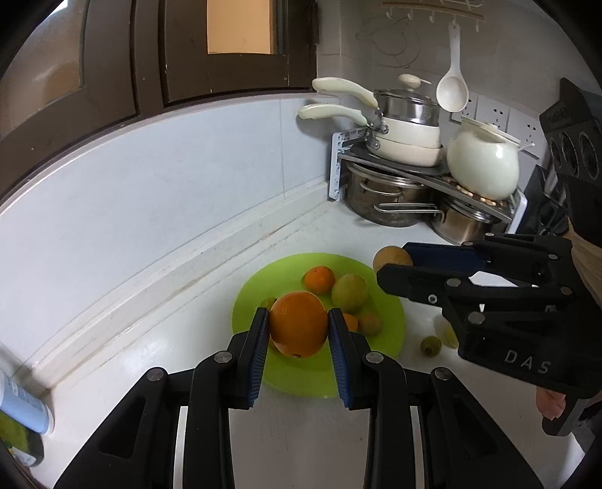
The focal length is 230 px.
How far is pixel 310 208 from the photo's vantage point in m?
0.500

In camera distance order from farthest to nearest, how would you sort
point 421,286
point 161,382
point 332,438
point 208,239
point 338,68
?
point 338,68 → point 208,239 → point 332,438 → point 421,286 → point 161,382

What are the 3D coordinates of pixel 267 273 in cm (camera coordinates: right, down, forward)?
(-4.5, 2.6, 33.1)

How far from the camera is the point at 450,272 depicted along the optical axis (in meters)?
0.095

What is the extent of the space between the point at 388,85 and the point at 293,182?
1.111 feet

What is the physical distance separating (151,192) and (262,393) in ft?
0.902

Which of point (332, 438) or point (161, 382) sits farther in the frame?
point (332, 438)

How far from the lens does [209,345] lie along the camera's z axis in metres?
0.261

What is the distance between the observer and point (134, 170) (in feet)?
0.699

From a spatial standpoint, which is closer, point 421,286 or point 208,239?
point 421,286

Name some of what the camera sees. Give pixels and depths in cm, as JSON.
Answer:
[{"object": "brown round fruit", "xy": [391, 257], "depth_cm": 13.1}, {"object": "white ceramic pot", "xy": [482, 166], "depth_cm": 26.4}, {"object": "lime-green plate", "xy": [260, 286], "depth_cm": 31.6}]

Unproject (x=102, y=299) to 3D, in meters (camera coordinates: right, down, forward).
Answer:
(-0.273, 0.061, 0.231)

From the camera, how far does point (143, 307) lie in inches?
11.05

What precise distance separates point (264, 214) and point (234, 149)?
5.33 inches

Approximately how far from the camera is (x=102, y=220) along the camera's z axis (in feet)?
0.666

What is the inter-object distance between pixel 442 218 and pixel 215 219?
1.409 feet

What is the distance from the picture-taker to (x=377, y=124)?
380 mm

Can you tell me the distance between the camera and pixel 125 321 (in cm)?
25.9
